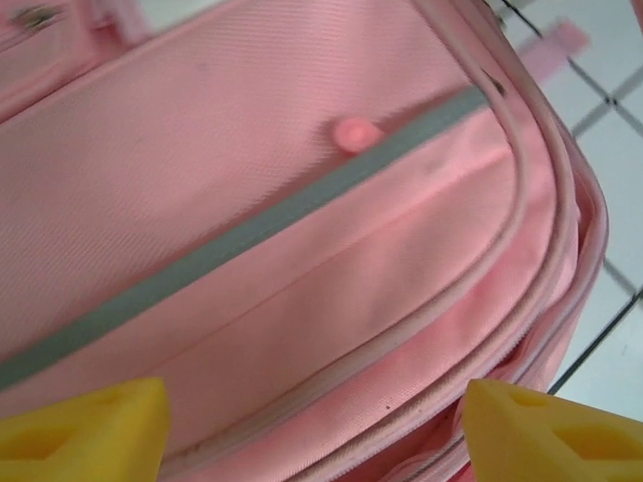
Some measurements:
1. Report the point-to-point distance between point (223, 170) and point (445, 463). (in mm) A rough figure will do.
133
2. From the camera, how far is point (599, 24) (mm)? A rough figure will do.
331
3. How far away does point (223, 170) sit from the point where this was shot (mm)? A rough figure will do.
153
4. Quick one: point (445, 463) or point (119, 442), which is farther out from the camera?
point (445, 463)
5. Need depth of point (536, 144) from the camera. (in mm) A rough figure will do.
161
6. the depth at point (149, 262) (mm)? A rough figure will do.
145
